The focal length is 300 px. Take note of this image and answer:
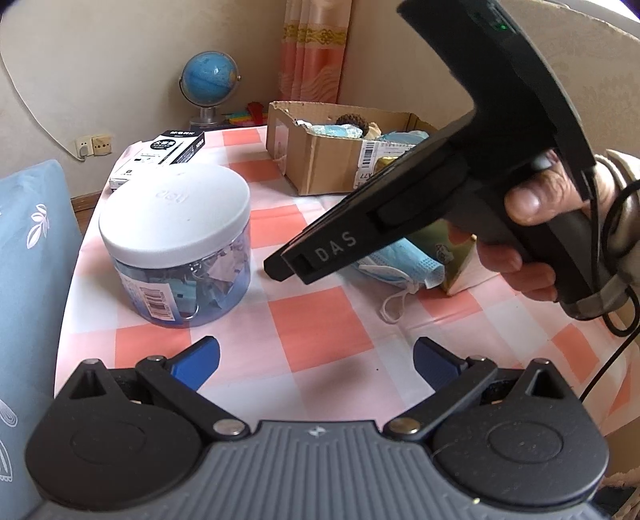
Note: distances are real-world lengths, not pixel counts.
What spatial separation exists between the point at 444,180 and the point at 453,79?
0.536 meters

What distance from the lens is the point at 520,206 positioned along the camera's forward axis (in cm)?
8.9

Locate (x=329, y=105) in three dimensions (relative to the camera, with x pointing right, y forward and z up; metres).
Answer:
(0.017, 0.357, 0.218)

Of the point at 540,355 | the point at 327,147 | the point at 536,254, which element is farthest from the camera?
the point at 327,147

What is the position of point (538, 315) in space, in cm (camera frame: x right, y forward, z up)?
(21.0, 22.2, -4.3)

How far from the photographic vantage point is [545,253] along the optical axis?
4.43 inches

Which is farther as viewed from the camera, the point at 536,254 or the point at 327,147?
the point at 327,147

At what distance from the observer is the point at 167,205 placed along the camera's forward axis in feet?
0.511

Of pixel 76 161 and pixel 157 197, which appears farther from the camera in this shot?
pixel 76 161

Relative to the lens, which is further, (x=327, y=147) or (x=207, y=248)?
(x=327, y=147)

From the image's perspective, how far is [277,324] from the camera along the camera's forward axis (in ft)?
0.623

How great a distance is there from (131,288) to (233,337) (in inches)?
2.79

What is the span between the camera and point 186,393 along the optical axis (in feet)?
0.230

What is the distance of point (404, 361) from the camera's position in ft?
0.585

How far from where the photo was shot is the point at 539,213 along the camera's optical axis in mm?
88

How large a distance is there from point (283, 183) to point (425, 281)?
0.195m

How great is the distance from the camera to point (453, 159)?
86 mm

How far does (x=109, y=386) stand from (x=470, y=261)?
220mm

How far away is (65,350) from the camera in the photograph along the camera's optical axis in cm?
14.4

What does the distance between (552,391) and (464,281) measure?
0.529ft

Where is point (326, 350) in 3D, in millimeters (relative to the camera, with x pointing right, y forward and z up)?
(7, 180, -50)

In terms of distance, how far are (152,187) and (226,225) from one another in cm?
6.9

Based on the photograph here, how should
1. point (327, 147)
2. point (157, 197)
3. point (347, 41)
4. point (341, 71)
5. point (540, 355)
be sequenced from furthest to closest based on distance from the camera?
point (341, 71), point (347, 41), point (327, 147), point (540, 355), point (157, 197)
